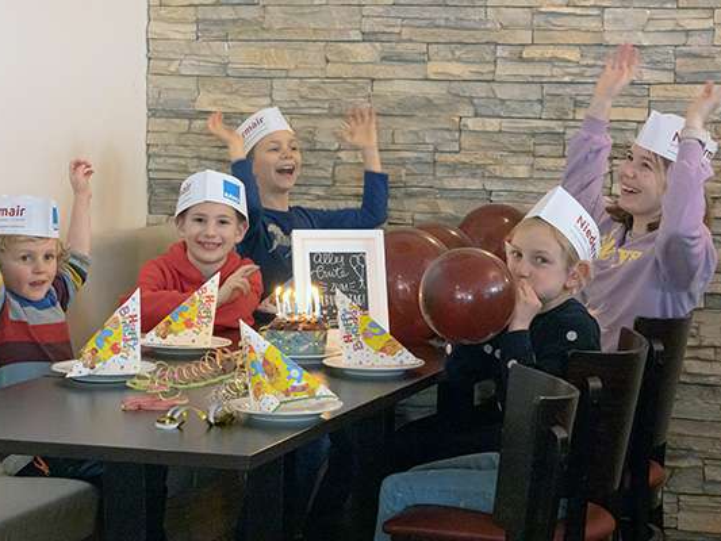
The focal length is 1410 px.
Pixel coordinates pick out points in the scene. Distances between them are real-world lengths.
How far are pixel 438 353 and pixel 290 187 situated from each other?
1.17 meters

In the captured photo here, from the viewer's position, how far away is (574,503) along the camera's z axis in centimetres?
288

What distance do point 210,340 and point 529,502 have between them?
48.8 inches

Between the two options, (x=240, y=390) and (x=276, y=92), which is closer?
(x=240, y=390)

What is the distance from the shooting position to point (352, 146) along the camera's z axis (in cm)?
495

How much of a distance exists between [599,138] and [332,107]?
1.01 meters

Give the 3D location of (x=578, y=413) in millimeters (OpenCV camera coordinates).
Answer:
(441, 289, 2866)

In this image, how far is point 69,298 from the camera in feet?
13.0

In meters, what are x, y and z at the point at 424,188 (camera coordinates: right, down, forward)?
(0.22, -0.28, 4.89)

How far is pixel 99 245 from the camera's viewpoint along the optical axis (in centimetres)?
450

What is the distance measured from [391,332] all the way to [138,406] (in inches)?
45.8

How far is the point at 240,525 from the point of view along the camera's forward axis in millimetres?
4239

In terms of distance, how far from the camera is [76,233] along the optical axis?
13.4 feet

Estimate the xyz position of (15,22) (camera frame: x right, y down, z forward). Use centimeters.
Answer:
(-103, -74, 420)

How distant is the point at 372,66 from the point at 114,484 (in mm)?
2445

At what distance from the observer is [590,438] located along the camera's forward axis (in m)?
2.92

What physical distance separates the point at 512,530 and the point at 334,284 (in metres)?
1.27

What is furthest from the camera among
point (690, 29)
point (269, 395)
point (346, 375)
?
point (690, 29)

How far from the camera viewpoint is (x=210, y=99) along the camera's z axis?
16.5 ft

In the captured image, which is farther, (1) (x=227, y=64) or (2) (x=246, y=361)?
(1) (x=227, y=64)

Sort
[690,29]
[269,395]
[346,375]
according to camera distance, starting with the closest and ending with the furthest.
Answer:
[269,395] → [346,375] → [690,29]

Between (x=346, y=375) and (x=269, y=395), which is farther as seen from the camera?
(x=346, y=375)

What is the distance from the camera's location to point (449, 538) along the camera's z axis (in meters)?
2.93
